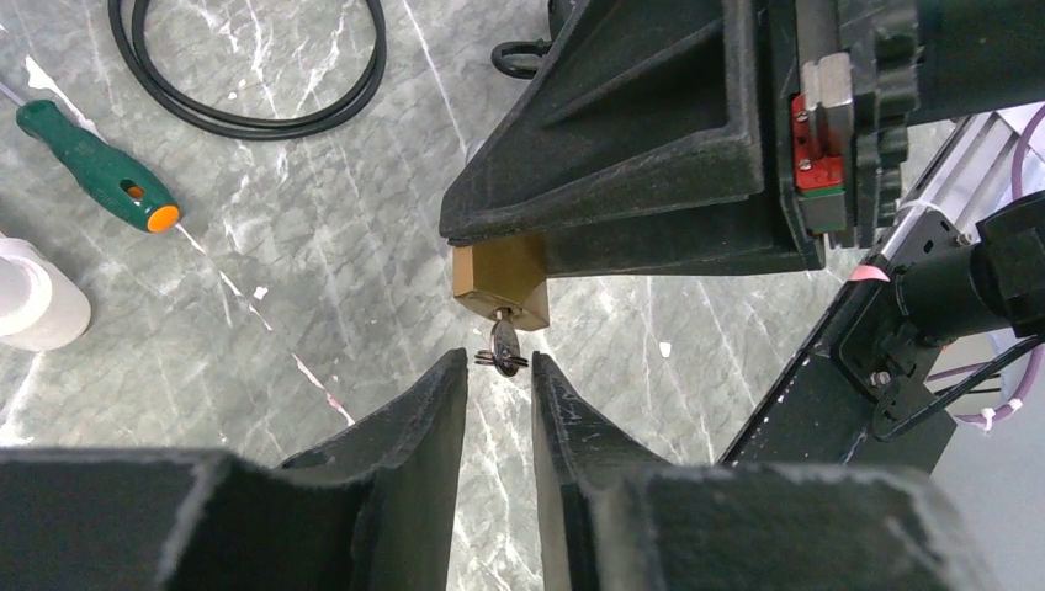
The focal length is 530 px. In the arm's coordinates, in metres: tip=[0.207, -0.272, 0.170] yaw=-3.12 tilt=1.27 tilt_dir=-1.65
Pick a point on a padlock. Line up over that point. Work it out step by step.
Padlock: at (499, 283)
Where the gripper would land: (499, 361)
Gap right in the picture: about -0.005 m
Gap up in the picture: about 0.016 m
Picture right, in the arm's axes = (cos(yaw), sin(yaw)) = (cos(-3.12), sin(-3.12)) = (-1.000, -0.022)
Picture up, in the arm's axes = (-sin(yaw), cos(yaw)) = (0.022, -1.000)
Move = gap right * picture right + gap up * picture up = -0.005 * (-1.000, -0.022) + 0.016 * (0.022, -1.000) = (0.005, -0.016) m
Target = tip + move = (0.207, -0.272) + (0.005, -0.016) = (0.212, -0.288) m
Distance to move = sqrt(0.005^2 + (-0.016)^2) = 0.017 m
Lined up before moving (within 0.02 m)? 0.017 < 0.02, so yes
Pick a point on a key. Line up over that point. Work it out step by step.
Key: at (503, 351)
Where the gripper would land: (499, 361)
Gap right in the picture: about -0.001 m
Gap up in the picture: about 0.000 m
Picture right, in the arm's axes = (cos(yaw), sin(yaw)) = (cos(-3.12), sin(-3.12)) = (-1.000, -0.022)
Picture up, in the arm's axes = (-sin(yaw), cos(yaw)) = (0.022, -1.000)
Move = gap right * picture right + gap up * picture up = -0.001 * (-1.000, -0.022) + 0.000 * (0.022, -1.000) = (0.001, 0.000) m
Target = tip + move = (0.207, -0.272) + (0.001, 0.000) = (0.208, -0.272) m
Distance to move = sqrt(0.001^2 + 0.000^2) = 0.001 m
Lined up before moving (within 0.02 m)? 0.001 < 0.02, so yes
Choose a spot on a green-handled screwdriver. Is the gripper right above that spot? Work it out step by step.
Green-handled screwdriver: at (97, 165)
Where the gripper would land: (499, 361)
Gap right in the picture: about -0.167 m
Gap up in the picture: about 0.110 m
Picture right, in the arm's axes = (cos(yaw), sin(yaw)) = (cos(-3.12), sin(-3.12)) = (-1.000, -0.022)
Picture up, in the arm's axes = (-sin(yaw), cos(yaw)) = (0.022, -1.000)
Move = gap right * picture right + gap up * picture up = -0.167 * (-1.000, -0.022) + 0.110 * (0.022, -1.000) = (0.169, -0.106) m
Target = tip + move = (0.207, -0.272) + (0.169, -0.106) = (0.376, -0.378) m
Distance to move = sqrt(0.169^2 + (-0.106)^2) = 0.199 m
Lined up (within 0.02 m)? 0.199 >= 0.02, so no
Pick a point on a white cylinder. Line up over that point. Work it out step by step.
White cylinder: at (31, 296)
Where the gripper would land: (499, 361)
Gap right in the picture: about -0.163 m
Gap up in the picture: about 0.036 m
Picture right, in the arm's axes = (cos(yaw), sin(yaw)) = (cos(-3.12), sin(-3.12)) = (-1.000, -0.022)
Picture up, in the arm's axes = (-sin(yaw), cos(yaw)) = (0.022, -1.000)
Move = gap right * picture right + gap up * picture up = -0.163 * (-1.000, -0.022) + 0.036 * (0.022, -1.000) = (0.164, -0.032) m
Target = tip + move = (0.207, -0.272) + (0.164, -0.032) = (0.371, -0.304) m
Distance to move = sqrt(0.164^2 + (-0.032)^2) = 0.167 m
Lined up before moving (within 0.02 m)? 0.167 >= 0.02, so no
